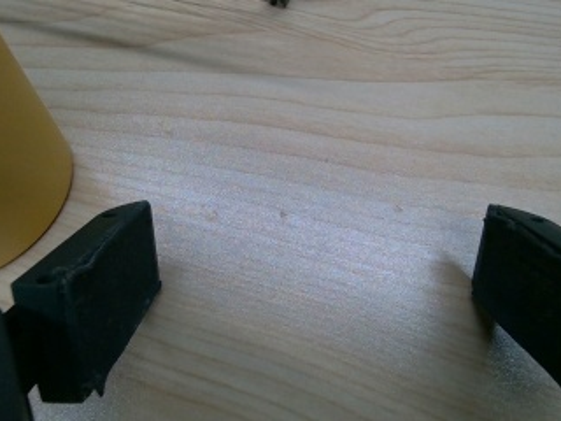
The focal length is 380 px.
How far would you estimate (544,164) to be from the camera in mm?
116

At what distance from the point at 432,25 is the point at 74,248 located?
0.475ft

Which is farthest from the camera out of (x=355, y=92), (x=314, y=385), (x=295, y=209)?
(x=355, y=92)

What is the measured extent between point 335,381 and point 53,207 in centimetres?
8.8

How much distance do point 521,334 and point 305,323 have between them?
4.6cm

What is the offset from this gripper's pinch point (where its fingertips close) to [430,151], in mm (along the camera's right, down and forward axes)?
(37, -25, 6)

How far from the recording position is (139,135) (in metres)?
0.12

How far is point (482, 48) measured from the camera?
139 millimetres

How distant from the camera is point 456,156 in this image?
0.386ft

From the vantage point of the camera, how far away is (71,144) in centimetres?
12.0

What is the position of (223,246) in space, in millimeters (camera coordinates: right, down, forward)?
(-16, 10, 104)

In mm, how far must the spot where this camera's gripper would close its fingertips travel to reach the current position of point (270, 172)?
22

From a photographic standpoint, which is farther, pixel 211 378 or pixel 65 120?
pixel 65 120

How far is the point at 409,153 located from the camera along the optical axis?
11.8 centimetres

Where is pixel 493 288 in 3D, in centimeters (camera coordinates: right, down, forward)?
(4.6, 1.7, 8.1)

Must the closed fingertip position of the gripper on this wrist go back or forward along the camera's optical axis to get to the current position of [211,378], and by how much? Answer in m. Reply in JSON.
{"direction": "back", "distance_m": 0.023}

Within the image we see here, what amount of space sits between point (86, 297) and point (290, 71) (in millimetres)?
102

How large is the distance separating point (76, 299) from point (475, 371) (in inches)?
3.45

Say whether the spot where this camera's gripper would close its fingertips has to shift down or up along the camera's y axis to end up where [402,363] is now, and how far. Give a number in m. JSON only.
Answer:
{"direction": "down", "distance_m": 0.030}

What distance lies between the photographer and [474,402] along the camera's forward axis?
8.7 cm

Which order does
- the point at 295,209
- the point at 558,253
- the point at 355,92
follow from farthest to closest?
the point at 355,92 → the point at 295,209 → the point at 558,253

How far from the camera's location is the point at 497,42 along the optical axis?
0.461ft

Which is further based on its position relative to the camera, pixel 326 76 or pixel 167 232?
pixel 326 76

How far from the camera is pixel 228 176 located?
0.12 m

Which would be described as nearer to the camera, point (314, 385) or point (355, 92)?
point (314, 385)

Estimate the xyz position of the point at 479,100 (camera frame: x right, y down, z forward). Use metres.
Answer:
(0.067, -0.037, 0.128)

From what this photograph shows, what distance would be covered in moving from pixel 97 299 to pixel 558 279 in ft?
0.26
